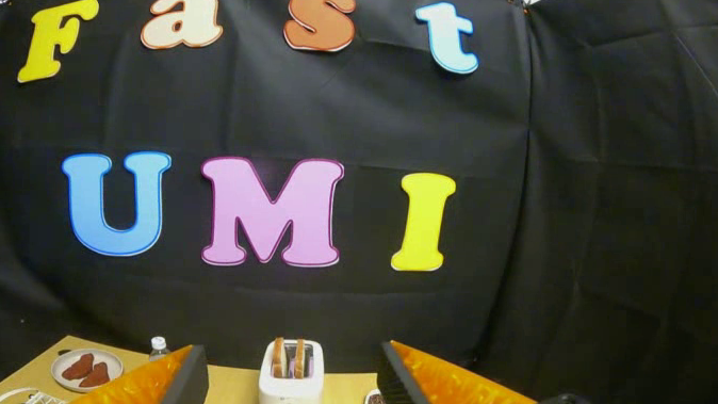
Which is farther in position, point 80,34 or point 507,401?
point 80,34

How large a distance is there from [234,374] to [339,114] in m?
0.808

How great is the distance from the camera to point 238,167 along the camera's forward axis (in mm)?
810

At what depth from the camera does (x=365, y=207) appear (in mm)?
892

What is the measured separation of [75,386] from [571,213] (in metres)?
1.364

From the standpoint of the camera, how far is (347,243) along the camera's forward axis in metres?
0.889

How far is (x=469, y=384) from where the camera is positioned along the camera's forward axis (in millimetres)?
101

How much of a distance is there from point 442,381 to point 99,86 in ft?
3.352

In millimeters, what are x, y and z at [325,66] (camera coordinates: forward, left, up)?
(845, 74, 404)

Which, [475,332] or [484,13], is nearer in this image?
[484,13]

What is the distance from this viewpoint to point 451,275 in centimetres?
97.0

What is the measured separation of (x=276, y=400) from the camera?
19.88 inches

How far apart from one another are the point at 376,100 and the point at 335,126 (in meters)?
0.138

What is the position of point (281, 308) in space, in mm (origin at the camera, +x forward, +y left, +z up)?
(864, 196, -323)

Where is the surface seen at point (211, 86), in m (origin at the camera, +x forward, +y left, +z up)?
(0.778, 0.358, 0.339)

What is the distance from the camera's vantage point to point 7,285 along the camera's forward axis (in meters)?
0.644

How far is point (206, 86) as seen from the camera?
775mm

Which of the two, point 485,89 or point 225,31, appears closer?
point 225,31

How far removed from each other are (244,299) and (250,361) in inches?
9.16

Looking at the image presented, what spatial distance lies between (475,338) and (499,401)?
109.9cm

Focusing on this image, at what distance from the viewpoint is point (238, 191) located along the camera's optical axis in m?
0.815
